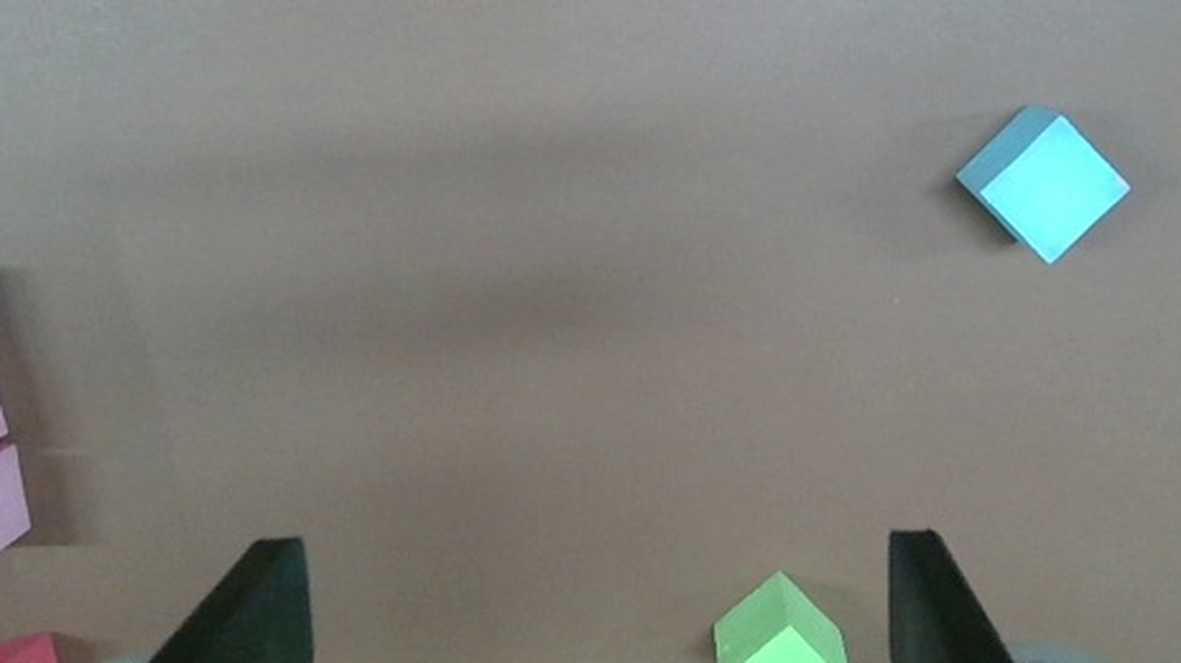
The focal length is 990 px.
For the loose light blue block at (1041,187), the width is 7.4 cm.
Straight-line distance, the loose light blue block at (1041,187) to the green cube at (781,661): 32.5 cm.
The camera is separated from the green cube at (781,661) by 59.9 cm.
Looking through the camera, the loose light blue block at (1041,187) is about 53.9 cm away.
